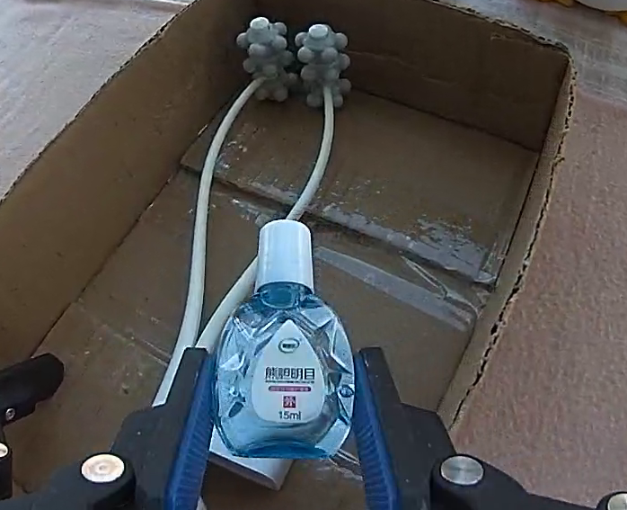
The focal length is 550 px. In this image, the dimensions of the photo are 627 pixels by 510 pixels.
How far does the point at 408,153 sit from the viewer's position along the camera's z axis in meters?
0.247

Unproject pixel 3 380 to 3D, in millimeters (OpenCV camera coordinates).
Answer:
(-108, 46, 171)

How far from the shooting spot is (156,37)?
0.731 ft

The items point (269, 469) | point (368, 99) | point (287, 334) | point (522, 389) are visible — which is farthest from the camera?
point (368, 99)

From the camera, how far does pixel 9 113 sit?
30.3 centimetres

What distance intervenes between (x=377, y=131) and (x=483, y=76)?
0.057m

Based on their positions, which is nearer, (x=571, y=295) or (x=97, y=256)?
(x=571, y=295)

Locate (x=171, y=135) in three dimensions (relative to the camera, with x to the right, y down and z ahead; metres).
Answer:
(-0.066, -0.055, 0.249)

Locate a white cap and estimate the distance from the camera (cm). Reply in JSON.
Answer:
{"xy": [287, 255], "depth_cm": 12.8}

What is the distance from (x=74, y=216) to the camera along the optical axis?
216mm

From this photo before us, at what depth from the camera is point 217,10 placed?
0.244 metres

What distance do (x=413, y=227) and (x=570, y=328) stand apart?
7.7 centimetres

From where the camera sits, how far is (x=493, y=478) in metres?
0.078

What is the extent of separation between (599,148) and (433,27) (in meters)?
0.104

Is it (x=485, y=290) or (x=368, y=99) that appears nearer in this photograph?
(x=485, y=290)

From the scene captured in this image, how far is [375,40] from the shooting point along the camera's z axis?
242 mm

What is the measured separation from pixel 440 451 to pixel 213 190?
184 mm

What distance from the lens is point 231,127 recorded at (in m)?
0.263

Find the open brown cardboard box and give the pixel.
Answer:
[513,227]
